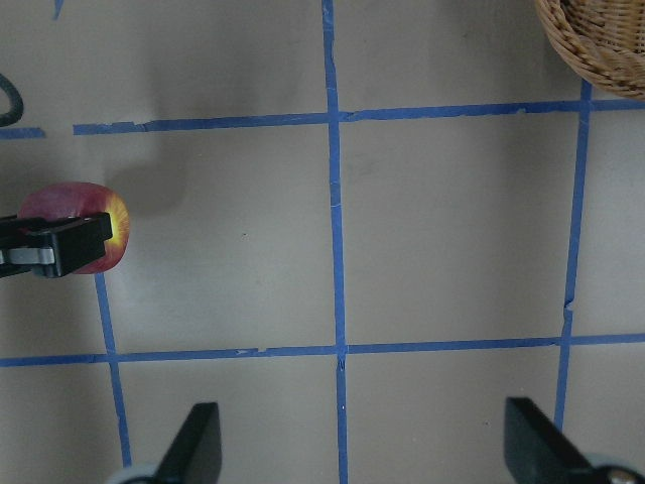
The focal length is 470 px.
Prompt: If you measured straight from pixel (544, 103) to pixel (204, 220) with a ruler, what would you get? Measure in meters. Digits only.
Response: 0.343

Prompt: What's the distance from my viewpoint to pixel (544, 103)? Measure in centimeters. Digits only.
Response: 43.6

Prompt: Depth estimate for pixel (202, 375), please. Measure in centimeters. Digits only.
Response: 50.5

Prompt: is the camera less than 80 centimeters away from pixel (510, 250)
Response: yep

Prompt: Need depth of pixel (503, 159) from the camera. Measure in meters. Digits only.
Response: 0.448

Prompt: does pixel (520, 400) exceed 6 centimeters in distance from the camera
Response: yep

